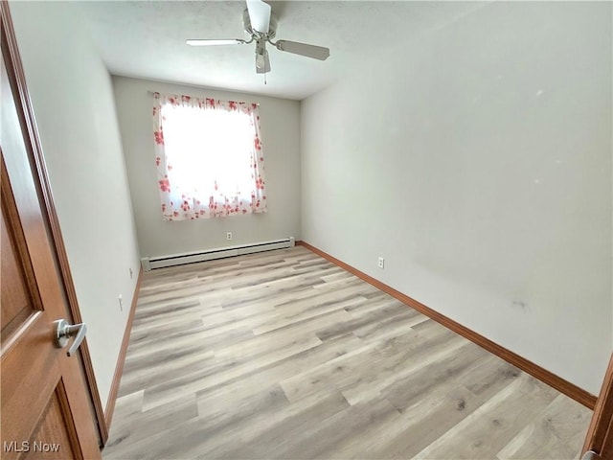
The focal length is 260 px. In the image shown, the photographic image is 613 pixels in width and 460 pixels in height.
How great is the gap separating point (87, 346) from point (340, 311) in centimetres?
175

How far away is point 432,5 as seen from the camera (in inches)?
63.6

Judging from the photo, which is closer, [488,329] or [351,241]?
[488,329]

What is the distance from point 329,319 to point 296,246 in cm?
206

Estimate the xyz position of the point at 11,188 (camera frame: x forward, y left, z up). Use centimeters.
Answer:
(54, 63, 9)

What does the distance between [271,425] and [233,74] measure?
3.03 meters

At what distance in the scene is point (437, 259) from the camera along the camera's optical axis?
6.93 ft

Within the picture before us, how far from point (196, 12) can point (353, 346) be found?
252 cm

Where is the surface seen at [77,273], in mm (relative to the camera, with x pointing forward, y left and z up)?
(1134, 1019, -194)

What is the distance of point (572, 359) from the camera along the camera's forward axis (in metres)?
1.45

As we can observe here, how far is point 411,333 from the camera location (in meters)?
2.01

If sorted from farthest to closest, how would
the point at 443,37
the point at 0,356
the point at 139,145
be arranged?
1. the point at 139,145
2. the point at 443,37
3. the point at 0,356

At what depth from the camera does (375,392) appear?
4.88 feet

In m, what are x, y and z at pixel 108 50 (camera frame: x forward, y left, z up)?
(2.15, 1.67, 1.51)

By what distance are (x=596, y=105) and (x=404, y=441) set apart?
1.89 metres

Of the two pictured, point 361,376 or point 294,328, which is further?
point 294,328

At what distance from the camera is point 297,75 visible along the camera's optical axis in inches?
107

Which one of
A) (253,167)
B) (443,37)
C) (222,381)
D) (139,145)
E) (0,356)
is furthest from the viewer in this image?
(253,167)

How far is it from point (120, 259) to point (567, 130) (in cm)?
304

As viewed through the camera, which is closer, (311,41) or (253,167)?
(311,41)

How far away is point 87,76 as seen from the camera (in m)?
1.71

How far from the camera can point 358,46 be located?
2.15 m

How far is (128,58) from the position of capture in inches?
91.4
